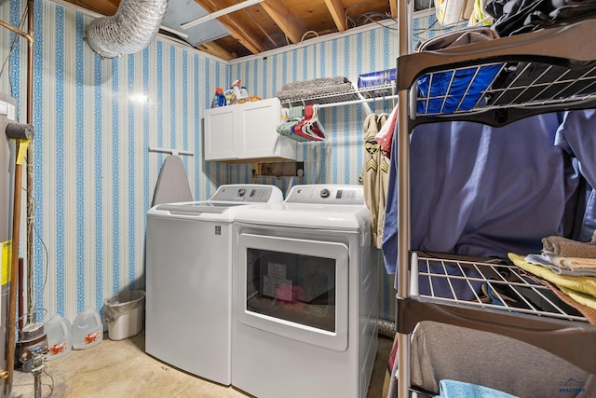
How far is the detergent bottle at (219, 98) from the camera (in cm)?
258.6
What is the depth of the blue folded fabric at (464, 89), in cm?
66.6
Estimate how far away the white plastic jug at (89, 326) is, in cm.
189.5
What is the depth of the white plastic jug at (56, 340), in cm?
177.1
